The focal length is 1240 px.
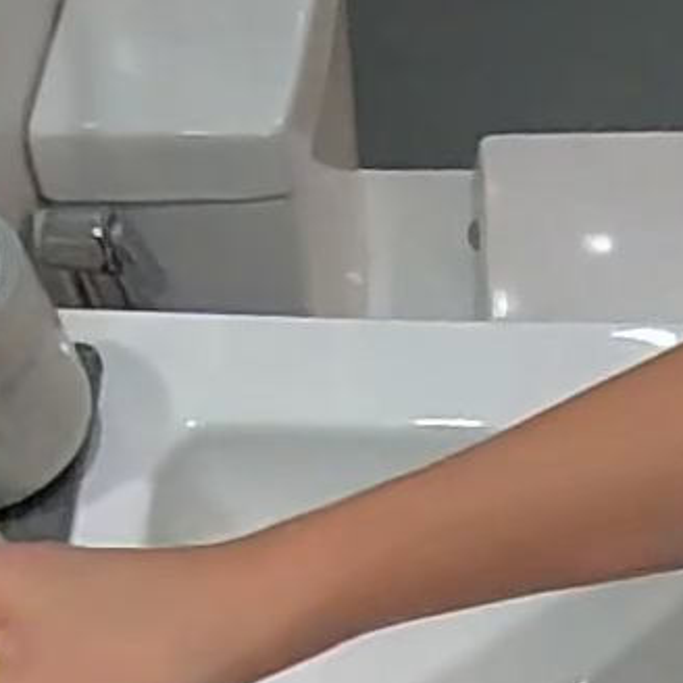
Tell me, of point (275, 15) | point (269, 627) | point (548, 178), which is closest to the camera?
point (269, 627)

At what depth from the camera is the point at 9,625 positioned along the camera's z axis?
0.323 meters

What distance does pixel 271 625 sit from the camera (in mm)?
328

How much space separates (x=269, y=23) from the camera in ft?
2.932

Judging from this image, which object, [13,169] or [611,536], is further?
[13,169]

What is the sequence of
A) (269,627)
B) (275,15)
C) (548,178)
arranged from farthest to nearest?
(548,178)
(275,15)
(269,627)

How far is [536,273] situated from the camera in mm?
1285

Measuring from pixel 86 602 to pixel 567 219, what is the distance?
3.251 ft

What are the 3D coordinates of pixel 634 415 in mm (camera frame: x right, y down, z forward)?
(86, 22, 357)

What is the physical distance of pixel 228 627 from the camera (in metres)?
0.326

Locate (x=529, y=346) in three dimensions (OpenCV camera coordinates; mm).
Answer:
(88, 2, 569)

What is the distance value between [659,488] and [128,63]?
0.611 m

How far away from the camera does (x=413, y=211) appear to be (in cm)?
129.6

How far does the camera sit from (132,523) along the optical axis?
535 mm

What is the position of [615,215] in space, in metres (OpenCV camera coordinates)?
(0.280, -0.128, 1.250)

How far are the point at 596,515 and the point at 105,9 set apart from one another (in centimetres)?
61.6

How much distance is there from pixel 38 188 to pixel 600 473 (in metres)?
0.527

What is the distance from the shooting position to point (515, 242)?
4.196 feet

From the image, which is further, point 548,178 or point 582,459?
point 548,178

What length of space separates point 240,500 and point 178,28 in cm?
42.6

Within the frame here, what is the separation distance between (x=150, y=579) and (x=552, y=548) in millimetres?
112

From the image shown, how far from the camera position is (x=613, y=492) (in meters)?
0.345

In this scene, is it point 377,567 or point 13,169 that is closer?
point 377,567
